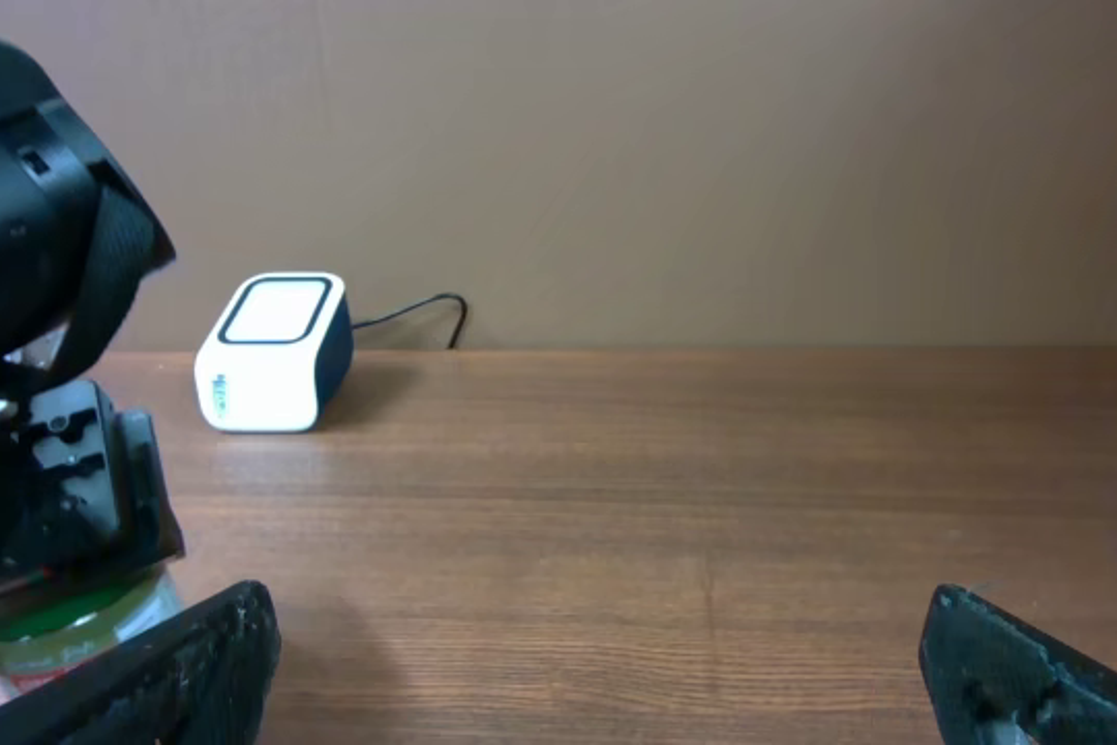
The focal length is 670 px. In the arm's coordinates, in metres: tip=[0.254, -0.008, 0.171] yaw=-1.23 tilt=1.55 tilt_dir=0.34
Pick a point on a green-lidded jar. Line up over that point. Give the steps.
Green-lidded jar: at (38, 644)
Where the gripper would land: below the image
Error right in the image ~ -0.215 m
Error up in the image ~ 0.109 m
Image right, in the arm's axes = (cos(yaw), sin(yaw)) = (cos(-1.23), sin(-1.23)) = (0.334, -0.942)
Image up, in the arm's axes = (-sin(yaw), cos(yaw)) = (0.942, 0.334)
Move = error right * image right + error up * image up = -0.215 * (0.334, -0.942) + 0.109 * (0.942, 0.334) = (0.031, 0.239) m
Goal = tip + move = (0.254, -0.008) + (0.031, 0.239) = (0.285, 0.231) m
Distance to move = sqrt(0.031**2 + 0.239**2) = 0.241 m
Lined up already (within 0.02 m)? 0.241 >= 0.02, so no
